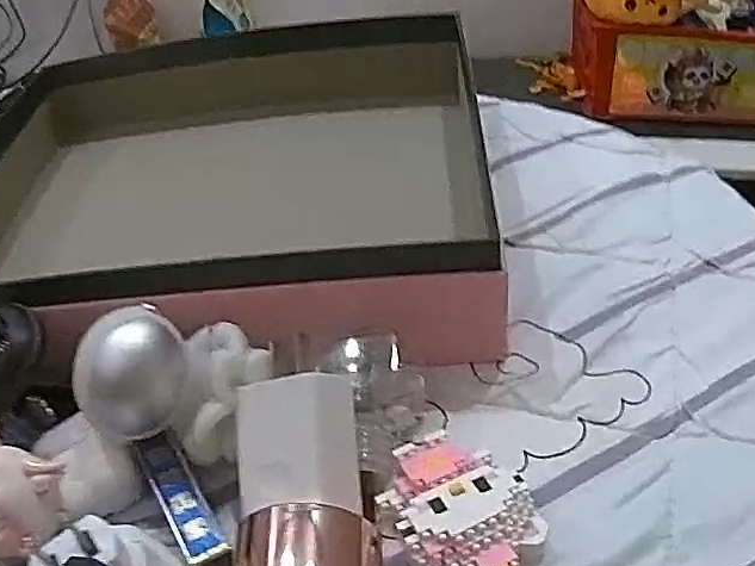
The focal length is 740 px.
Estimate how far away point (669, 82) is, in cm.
99.3
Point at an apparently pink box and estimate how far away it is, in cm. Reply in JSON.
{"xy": [278, 179], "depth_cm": 39.2}
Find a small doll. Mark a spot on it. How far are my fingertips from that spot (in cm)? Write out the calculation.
Where the fingertips would meet: at (434, 562), depth ≈ 12.9 cm
Small doll: at (471, 523), depth ≈ 21.8 cm
Ahead = object depth − fingertip depth = 21.8 − 12.9 = 8.9 cm
Right of the fingertips ≈ 1.2 cm
Down from the fingertips ≈ 1.3 cm
Distance = √(ahead² + right² + down²) = √(8.9² + 1.2² + 1.3²) = 9.1 cm
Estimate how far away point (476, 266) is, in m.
0.267
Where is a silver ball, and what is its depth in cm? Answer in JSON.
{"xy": [132, 362], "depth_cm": 23.9}
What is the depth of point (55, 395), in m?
0.286
